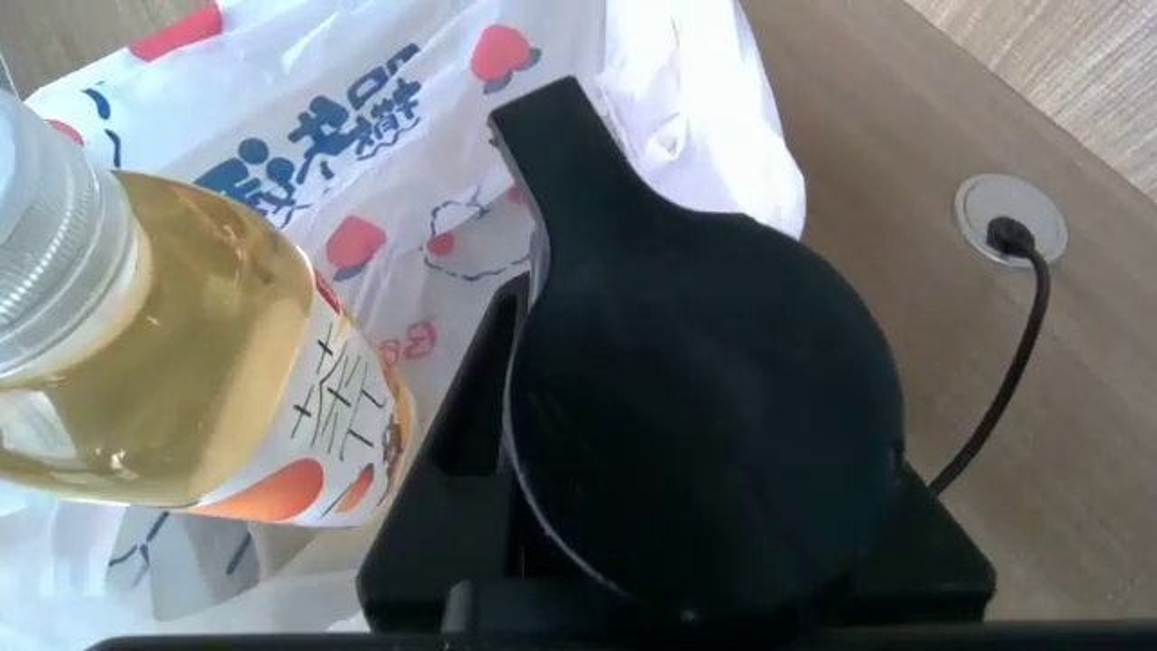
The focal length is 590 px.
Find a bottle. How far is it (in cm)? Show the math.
Position in the image: (203, 398)
Endpoints: (177, 509), (214, 194)
Size in the image = sqrt((214 - 177)^2 + (509 - 194)^2) = 317 px
Real size ≈ 6.2 cm
Distance = focal length * real size / size in the image = 590 * 6.2 / 317 = 11.5 cm
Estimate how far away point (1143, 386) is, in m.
0.29
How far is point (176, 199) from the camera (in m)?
0.11
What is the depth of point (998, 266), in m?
0.32
